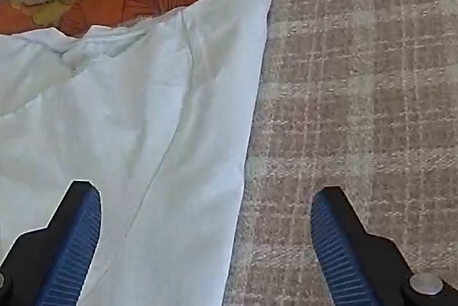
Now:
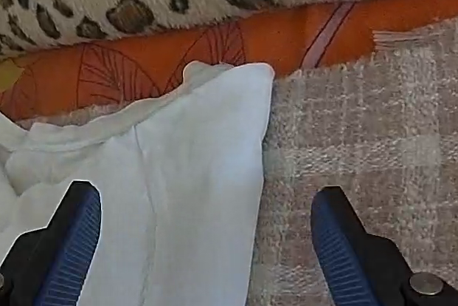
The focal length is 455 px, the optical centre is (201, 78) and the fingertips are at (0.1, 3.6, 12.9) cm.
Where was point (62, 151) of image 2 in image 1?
[114, 40]
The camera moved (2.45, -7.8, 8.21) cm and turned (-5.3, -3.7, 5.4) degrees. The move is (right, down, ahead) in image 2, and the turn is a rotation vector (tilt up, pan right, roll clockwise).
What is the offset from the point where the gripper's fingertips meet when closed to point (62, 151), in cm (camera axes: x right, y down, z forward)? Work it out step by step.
In image 1: (114, 40)
Lens distortion: small
With the camera's turn undone = (114, 40) rotated by (5.3, 3.7, -5.4) degrees = (138, 5)
Disparity in y = 5 - 151 = -146 px
Pixels from centre = 5 - 78 = -73 px
Depth = (focal length × move down - pixels from centre × move ahead) / disparity = (455 × (-7.8) - (-73) × 8.21) / (-146) = (-3549 - (-599.33)) / (-146) = -2949.67 / (-146) = 20.2 cm
Right of the camera ≈ -6.5 cm
Down from the camera ≈ 3.3 cm
From the fingertips = (right, down, depth) - fingertips = (-6.5, 3.3, 20.2) - (0.1, 3.6, 12.9) = (-6.6, -0.3, 7.3) cm
Between the fingers? no
